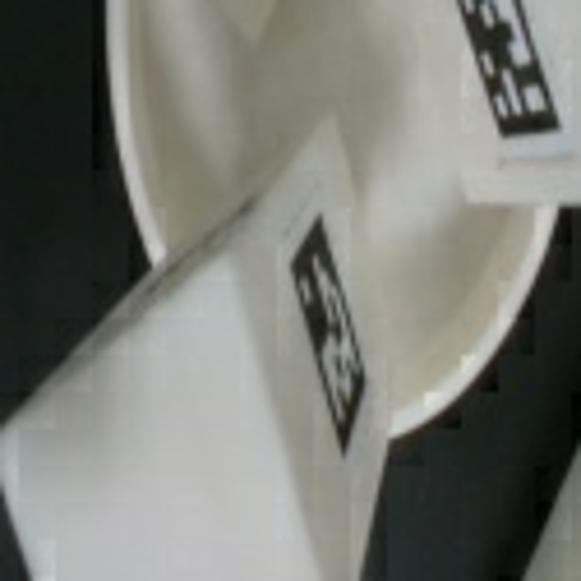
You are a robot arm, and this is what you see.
Measured from the camera, pixel [431, 320] is 17.4 cm away.
Of pixel [574, 112] and pixel [278, 16], the one with the larger depth is pixel [278, 16].
Taking depth into account, pixel [431, 320] and pixel [76, 39] are 9.7 cm apart.
The distance from the camera to pixel [71, 177] is 19.0 cm.
From the look of it, pixel [76, 39] is 18.6 cm from the camera.
From the viewpoint of this photo, pixel [486, 431] is 19.4 cm away.
Going straight from pixel [278, 16] to pixel [99, 191] covers 5.4 cm.
